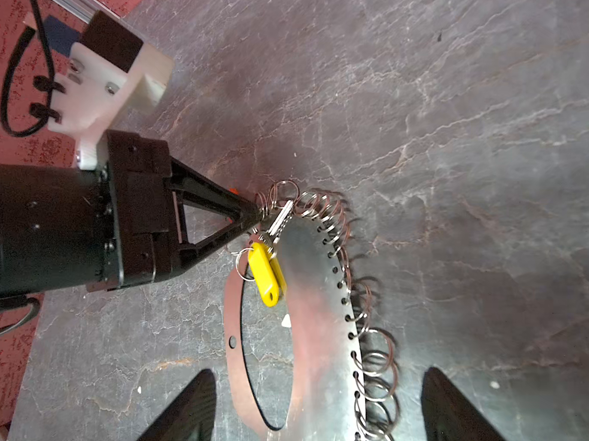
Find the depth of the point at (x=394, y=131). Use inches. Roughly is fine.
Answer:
around 7 inches
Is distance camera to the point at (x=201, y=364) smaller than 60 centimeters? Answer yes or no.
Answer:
yes
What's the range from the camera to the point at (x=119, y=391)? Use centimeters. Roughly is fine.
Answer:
around 31 centimeters
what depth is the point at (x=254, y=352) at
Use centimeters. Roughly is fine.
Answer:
around 22 centimeters
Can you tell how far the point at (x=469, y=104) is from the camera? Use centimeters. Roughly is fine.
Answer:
around 16 centimeters
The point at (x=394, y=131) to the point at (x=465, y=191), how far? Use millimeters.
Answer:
around 60 millimeters
